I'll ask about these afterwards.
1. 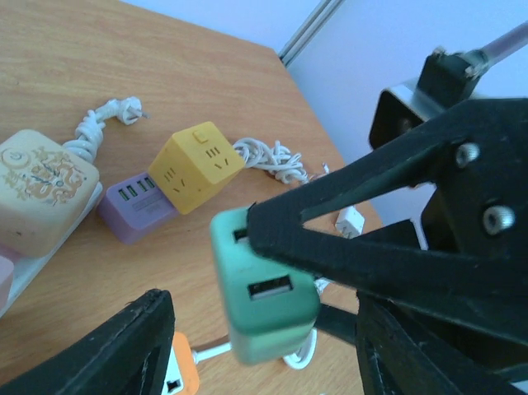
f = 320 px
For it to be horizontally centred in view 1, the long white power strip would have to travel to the right.
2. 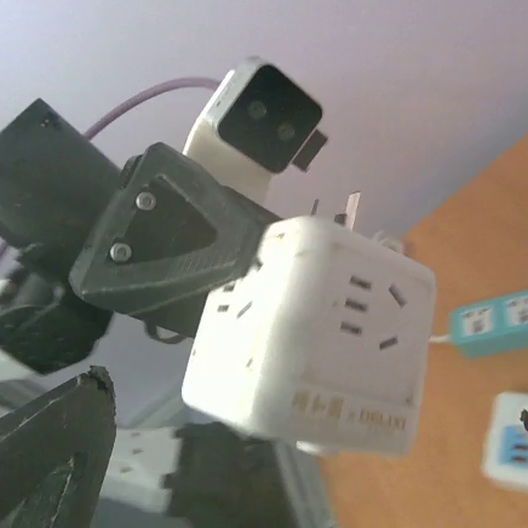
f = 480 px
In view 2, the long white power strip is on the right.
